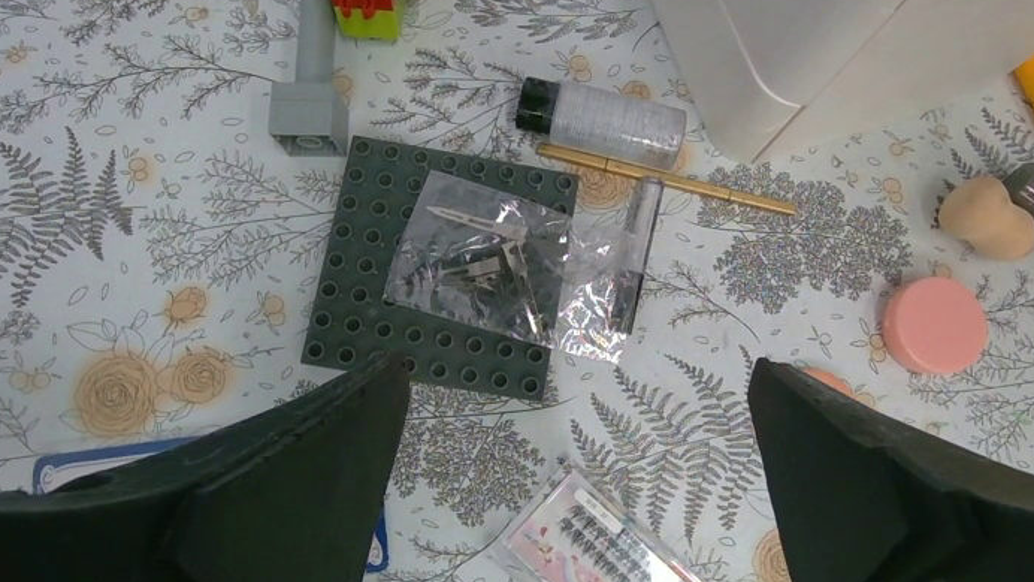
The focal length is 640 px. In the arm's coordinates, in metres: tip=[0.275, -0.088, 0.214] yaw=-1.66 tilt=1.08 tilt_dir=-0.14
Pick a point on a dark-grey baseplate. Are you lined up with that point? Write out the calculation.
Dark-grey baseplate: at (462, 356)
Going straight down, the gripper lands at: (543, 406)
Gap right in the image ~ -0.043 m
Gap up in the image ~ 0.025 m
Image right, in the arm's axes = (cos(yaw), sin(yaw)) = (cos(-1.66), sin(-1.66)) = (-0.089, -0.996)
Image up, in the arm's axes = (-sin(yaw), cos(yaw)) = (0.996, -0.089)
Move = gap right * image right + gap up * image up = -0.043 * (-0.089, -0.996) + 0.025 * (0.996, -0.089) = (0.029, 0.041) m
New position = tip + move = (0.275, -0.088) + (0.029, 0.041) = (0.304, -0.047) m
Length of the move = sqrt(0.029**2 + 0.041**2) = 0.050 m
Lined up (within 0.02 m)? 0.050 >= 0.02, so no
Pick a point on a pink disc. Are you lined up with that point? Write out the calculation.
Pink disc: at (933, 319)
Going straight down, the gripper lands at: (543, 406)
Gap right in the image ~ 0.217 m
Gap up in the image ~ 0.047 m
Image right, in the arm's axes = (cos(yaw), sin(yaw)) = (cos(-1.66), sin(-1.66)) = (-0.089, -0.996)
Image up, in the arm's axes = (-sin(yaw), cos(yaw)) = (0.996, -0.089)
Move = gap right * image right + gap up * image up = 0.217 * (-0.089, -0.996) + 0.047 * (0.996, -0.089) = (0.027, -0.220) m
New position = tip + move = (0.275, -0.088) + (0.027, -0.220) = (0.302, -0.308) m
Length of the move = sqrt(0.027**2 + (-0.220)**2) = 0.222 m
Lined up (within 0.02 m)? 0.222 >= 0.02, so no
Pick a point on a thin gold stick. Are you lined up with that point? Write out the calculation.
Thin gold stick: at (598, 162)
Going straight down, the gripper lands at: (543, 406)
Gap right in the image ~ 0.029 m
Gap up in the image ~ 0.138 m
Image right, in the arm's axes = (cos(yaw), sin(yaw)) = (cos(-1.66), sin(-1.66)) = (-0.089, -0.996)
Image up, in the arm's axes = (-sin(yaw), cos(yaw)) = (0.996, -0.089)
Move = gap right * image right + gap up * image up = 0.029 * (-0.089, -0.996) + 0.138 * (0.996, -0.089) = (0.135, -0.041) m
New position = tip + move = (0.275, -0.088) + (0.135, -0.041) = (0.410, -0.129) m
Length of the move = sqrt(0.135**2 + (-0.041)**2) = 0.141 m
Lined up (within 0.02 m)? 0.141 >= 0.02, so no
